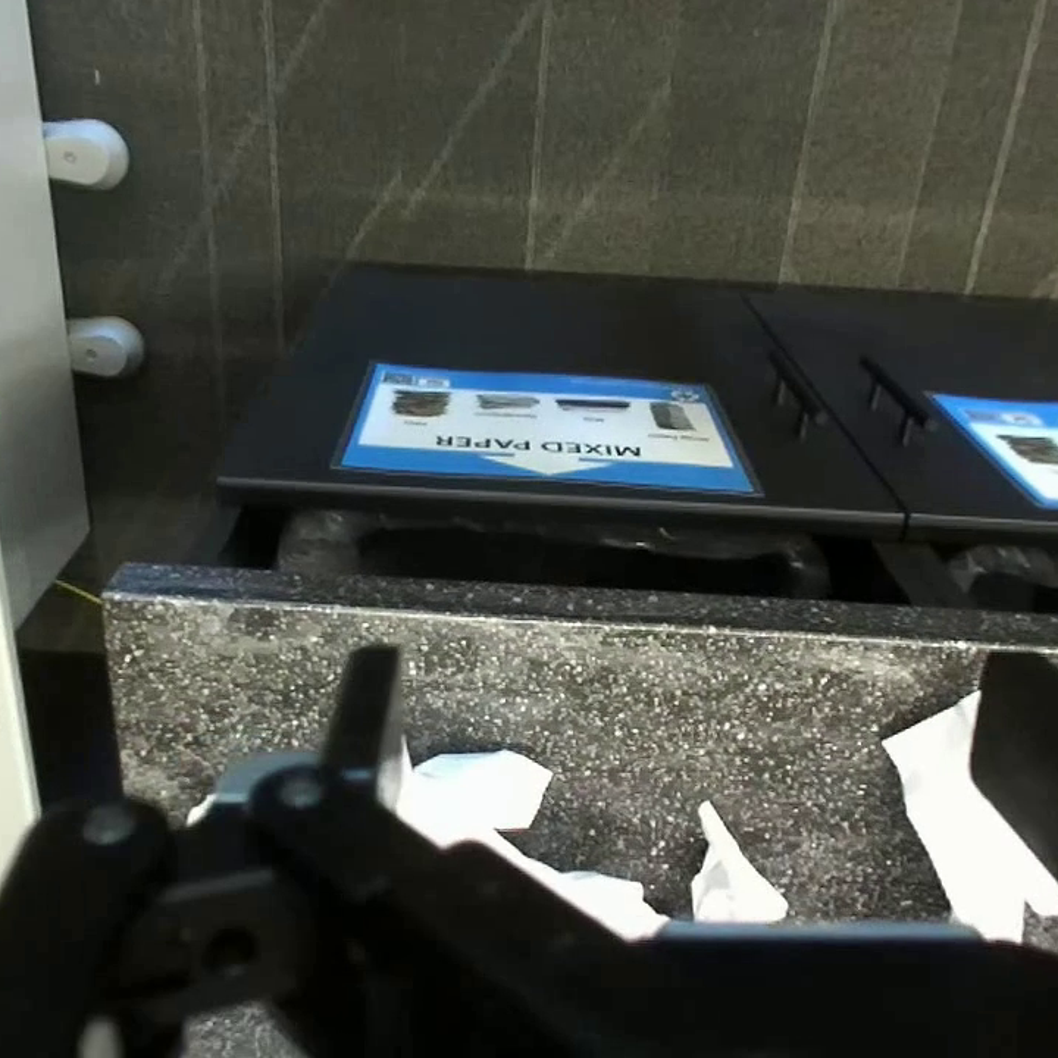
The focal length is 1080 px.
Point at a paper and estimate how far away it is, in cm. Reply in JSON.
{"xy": [995, 879], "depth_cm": 52.6}
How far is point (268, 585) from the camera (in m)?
0.549
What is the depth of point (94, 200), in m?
1.290
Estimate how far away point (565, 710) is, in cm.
56.2
